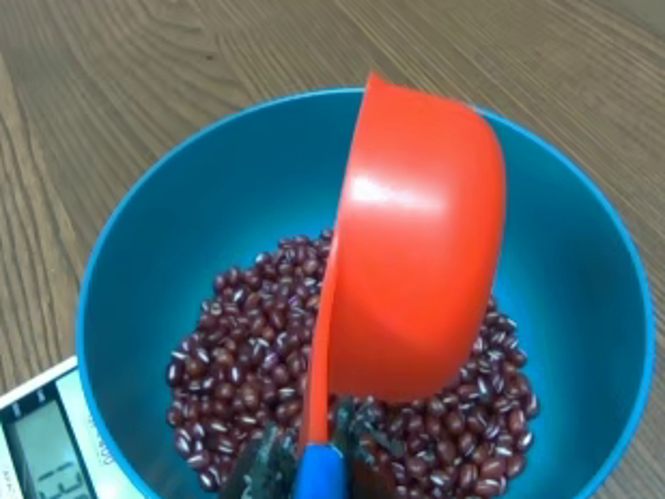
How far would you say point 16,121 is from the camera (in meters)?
0.407

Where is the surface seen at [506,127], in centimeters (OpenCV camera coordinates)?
(6.1, -4.3, 24.5)

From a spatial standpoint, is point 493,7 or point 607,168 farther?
point 493,7

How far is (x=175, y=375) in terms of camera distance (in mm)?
241

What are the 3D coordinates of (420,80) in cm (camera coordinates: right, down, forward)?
(5.3, -10.2, 41.7)

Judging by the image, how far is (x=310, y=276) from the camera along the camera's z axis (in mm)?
280

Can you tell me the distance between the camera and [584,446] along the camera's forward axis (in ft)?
0.661

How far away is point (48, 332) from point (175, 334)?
0.099 meters

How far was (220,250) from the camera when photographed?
27.5 centimetres

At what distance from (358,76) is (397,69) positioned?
0.024 metres

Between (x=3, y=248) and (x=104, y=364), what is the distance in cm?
17.7

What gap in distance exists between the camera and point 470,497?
226mm

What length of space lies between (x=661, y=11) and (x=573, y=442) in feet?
1.086

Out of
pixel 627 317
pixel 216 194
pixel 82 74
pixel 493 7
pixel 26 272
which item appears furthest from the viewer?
pixel 493 7

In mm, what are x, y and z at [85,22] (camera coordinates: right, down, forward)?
(-167, -154, 466)

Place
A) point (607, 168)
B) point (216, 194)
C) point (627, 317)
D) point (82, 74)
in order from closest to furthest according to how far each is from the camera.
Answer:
point (627, 317)
point (216, 194)
point (607, 168)
point (82, 74)

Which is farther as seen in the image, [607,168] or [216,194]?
[607,168]

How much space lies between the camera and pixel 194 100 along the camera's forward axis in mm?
413

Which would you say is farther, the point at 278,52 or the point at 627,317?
the point at 278,52

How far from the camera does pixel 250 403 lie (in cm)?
23.3

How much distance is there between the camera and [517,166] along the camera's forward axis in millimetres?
249

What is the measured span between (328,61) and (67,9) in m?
0.191

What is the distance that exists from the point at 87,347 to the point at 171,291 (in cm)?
5.6
